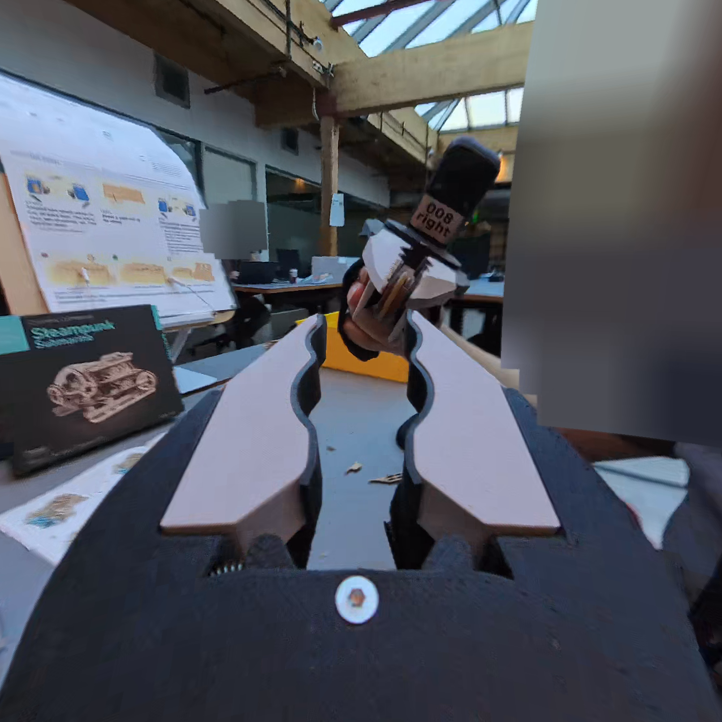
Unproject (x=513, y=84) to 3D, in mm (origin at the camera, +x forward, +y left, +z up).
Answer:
(3756, -1661, 3001)

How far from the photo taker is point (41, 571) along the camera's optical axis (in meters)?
0.301

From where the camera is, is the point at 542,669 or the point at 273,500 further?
the point at 273,500

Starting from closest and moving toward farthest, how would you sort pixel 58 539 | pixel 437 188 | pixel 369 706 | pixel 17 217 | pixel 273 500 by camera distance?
pixel 369 706
pixel 273 500
pixel 437 188
pixel 58 539
pixel 17 217

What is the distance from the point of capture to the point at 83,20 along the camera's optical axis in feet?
10.956

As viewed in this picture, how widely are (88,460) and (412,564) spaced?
404mm

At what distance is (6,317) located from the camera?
40.5 cm

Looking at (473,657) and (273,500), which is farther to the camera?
(273,500)

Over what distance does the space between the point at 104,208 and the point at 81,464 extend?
0.380 metres

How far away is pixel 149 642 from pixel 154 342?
56.0cm

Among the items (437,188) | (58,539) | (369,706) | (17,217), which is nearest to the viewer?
(369,706)

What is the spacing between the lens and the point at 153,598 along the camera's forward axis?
5.6 cm

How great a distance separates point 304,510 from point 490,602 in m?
0.038

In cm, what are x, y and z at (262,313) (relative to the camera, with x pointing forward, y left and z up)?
(321.4, 86.4, 43.5)

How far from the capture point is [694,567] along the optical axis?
9.68 inches

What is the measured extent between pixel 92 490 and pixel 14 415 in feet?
0.400

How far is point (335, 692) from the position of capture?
4.4 cm

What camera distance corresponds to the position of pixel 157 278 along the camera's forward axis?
607 millimetres

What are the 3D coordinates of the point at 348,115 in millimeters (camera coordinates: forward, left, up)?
(4698, 162, 3286)

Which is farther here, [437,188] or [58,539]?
[58,539]

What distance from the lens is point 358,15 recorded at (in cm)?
422.5

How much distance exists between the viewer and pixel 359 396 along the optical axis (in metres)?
0.672

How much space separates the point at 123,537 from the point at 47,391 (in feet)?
1.599
